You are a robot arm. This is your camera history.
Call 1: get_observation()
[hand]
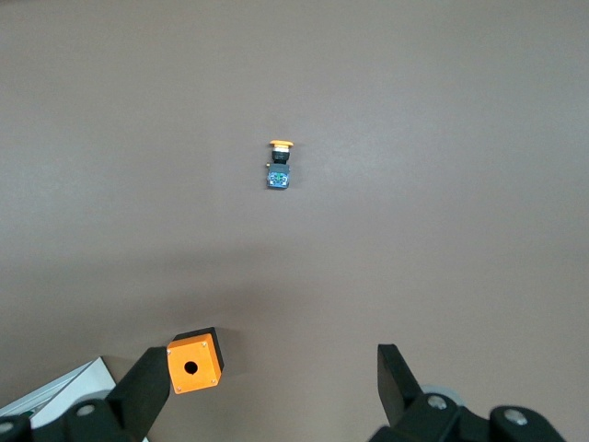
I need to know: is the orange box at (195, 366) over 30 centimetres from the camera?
Yes.
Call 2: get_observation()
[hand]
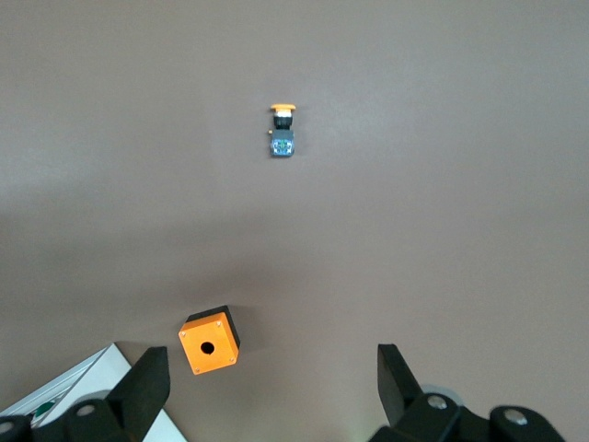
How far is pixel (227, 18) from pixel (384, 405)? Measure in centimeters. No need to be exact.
57
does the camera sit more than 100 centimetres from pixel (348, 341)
No.
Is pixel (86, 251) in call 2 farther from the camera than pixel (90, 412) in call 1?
Yes.
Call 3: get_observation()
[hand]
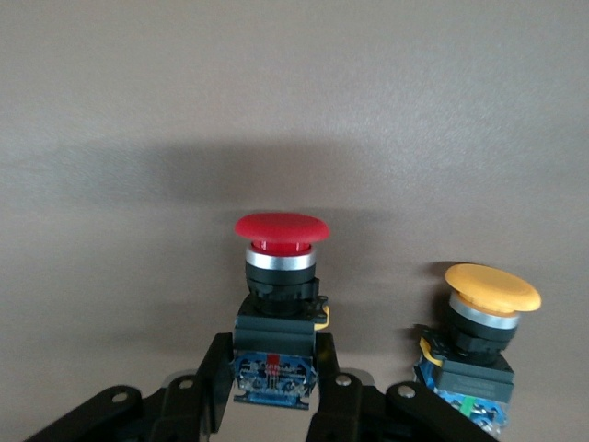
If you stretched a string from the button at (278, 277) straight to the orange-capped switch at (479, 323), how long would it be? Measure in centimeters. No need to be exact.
9
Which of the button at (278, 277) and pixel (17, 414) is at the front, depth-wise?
button at (278, 277)
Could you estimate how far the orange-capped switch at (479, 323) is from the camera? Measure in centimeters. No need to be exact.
15
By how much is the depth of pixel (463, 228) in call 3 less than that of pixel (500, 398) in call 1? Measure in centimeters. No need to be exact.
48
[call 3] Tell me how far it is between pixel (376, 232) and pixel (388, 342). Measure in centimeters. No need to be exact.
6
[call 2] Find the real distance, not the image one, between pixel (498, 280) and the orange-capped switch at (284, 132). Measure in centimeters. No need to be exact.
45
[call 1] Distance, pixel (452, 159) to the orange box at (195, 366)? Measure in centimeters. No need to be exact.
56
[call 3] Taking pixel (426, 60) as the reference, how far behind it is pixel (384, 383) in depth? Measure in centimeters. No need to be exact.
3
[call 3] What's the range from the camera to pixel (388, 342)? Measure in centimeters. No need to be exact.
18
